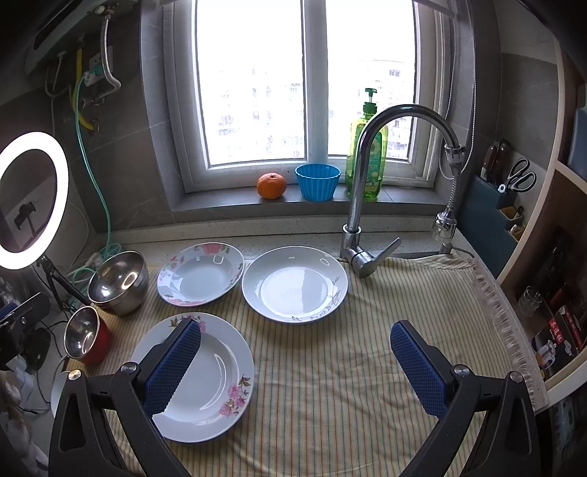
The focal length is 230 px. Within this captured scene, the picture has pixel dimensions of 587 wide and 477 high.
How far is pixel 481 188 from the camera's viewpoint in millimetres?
432

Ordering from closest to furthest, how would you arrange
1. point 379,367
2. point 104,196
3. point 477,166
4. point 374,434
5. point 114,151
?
point 374,434 → point 379,367 → point 114,151 → point 477,166 → point 104,196

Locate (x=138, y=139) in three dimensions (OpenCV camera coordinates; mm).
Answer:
(-375, -279, 397)

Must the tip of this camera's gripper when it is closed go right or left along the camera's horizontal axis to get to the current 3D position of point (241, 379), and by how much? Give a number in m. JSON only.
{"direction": "left", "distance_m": 0.070}

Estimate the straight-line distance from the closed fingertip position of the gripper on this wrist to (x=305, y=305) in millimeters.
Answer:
246

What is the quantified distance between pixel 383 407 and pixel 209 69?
0.802 meters

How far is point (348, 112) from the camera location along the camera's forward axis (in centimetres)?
53.6

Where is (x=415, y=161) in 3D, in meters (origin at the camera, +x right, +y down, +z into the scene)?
(0.397, -0.309, 0.625)

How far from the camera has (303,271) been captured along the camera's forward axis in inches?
16.88

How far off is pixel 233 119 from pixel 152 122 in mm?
225

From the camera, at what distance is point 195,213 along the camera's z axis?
0.550 meters

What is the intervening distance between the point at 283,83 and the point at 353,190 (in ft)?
1.248

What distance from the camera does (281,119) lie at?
0.539 meters

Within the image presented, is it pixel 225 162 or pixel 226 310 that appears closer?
pixel 226 310

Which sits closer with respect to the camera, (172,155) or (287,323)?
(287,323)

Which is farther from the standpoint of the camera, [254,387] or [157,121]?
[157,121]

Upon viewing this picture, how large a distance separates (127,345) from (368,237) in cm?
59.5

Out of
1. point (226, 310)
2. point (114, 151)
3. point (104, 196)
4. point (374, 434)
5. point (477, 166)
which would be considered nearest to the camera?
point (374, 434)

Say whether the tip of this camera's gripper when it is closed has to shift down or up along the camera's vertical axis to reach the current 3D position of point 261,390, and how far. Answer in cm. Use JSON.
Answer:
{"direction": "down", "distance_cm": 14.6}

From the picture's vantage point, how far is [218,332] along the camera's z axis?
309 millimetres

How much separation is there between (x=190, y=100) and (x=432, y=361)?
2.230 feet

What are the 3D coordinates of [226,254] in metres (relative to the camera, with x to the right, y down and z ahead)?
(-0.141, 0.000, 0.453)

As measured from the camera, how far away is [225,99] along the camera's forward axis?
19.15 inches

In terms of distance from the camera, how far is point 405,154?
63.8 cm

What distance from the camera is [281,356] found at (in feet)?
1.000

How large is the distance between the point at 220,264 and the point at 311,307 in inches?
8.24

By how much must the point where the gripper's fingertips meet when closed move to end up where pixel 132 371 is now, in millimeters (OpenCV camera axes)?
(-64, 8, -67)
